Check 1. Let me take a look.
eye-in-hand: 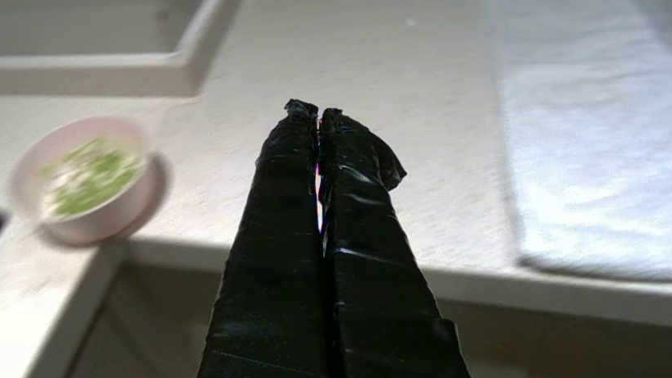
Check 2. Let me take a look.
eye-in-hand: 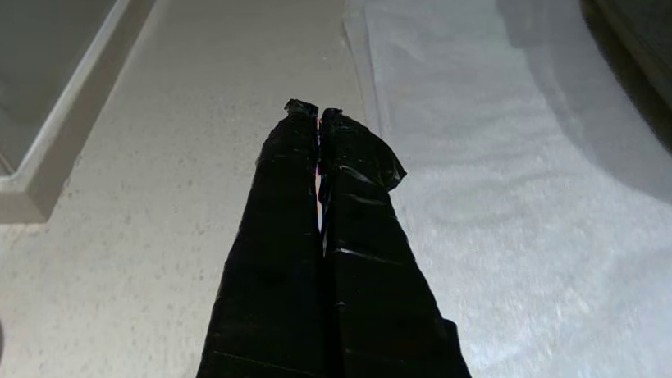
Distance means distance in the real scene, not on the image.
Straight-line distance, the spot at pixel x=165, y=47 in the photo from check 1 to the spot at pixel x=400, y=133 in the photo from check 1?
Roughly 26.0 centimeters
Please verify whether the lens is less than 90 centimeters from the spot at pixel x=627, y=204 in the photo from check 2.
Yes
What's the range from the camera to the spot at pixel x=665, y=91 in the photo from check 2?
Roughly 41.0 centimeters
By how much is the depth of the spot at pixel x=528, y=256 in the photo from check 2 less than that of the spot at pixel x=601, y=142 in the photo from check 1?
7.0 centimeters
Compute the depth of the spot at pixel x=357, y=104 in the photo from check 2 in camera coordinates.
Roughly 45.3 centimeters
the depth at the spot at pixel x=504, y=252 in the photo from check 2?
Roughly 34.9 centimeters
